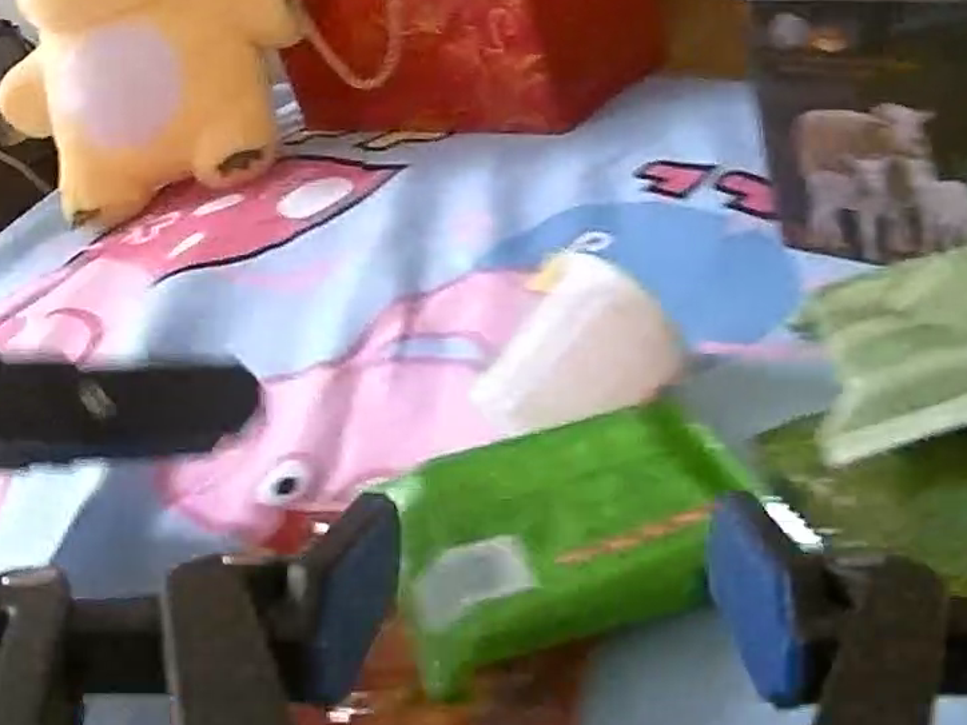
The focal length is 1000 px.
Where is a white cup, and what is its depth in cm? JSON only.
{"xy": [584, 351], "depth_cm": 24.1}
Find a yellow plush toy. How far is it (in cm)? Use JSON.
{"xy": [130, 38], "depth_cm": 48.6}
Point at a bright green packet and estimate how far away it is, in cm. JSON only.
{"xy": [577, 532], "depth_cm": 19.0}
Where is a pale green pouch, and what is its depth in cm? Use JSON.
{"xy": [951, 345], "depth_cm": 19.7}
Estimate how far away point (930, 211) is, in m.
0.263
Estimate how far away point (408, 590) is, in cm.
18.7
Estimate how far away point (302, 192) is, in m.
0.483
